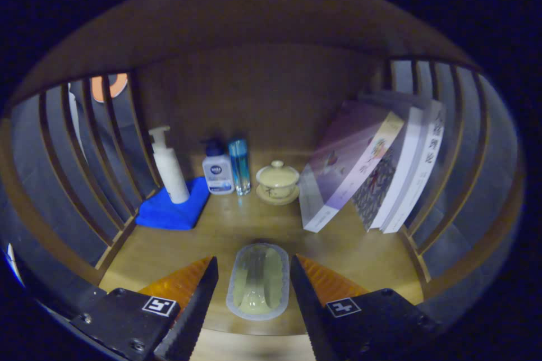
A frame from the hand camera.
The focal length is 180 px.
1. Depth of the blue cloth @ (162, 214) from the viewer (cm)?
30.8 cm
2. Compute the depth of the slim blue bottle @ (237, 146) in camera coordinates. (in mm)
311 mm
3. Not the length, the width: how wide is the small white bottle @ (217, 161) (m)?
0.059 m
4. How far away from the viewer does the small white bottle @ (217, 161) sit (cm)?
33.8 cm
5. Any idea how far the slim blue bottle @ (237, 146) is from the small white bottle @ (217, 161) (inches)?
2.2 in
